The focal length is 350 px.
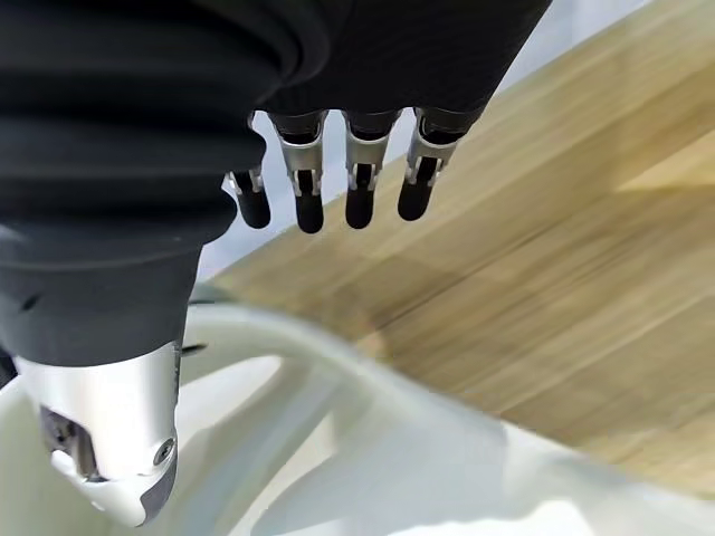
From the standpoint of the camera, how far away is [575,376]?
21.9cm

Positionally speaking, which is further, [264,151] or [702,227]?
[702,227]

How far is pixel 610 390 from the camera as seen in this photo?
0.213 metres

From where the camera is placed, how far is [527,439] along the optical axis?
17.5 centimetres

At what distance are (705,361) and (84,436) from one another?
0.297 meters

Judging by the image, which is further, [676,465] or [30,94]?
[676,465]

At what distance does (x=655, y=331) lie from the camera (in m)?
0.213

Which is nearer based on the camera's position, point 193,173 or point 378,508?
point 193,173

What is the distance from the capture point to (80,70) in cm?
4.1

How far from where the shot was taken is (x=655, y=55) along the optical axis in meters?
0.229

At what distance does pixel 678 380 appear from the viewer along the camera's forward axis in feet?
0.676

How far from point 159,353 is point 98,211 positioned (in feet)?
0.099

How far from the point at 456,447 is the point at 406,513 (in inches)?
1.51

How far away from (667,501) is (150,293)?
23.2 centimetres

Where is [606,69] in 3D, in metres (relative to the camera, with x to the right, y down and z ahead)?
(0.179, -0.145, 0.237)

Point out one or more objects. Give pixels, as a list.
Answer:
- cream slipper (392,448)
- shelf boards (582,223)

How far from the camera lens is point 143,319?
0.205ft

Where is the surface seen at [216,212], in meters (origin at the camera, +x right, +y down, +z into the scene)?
(-0.022, -0.013, 0.062)
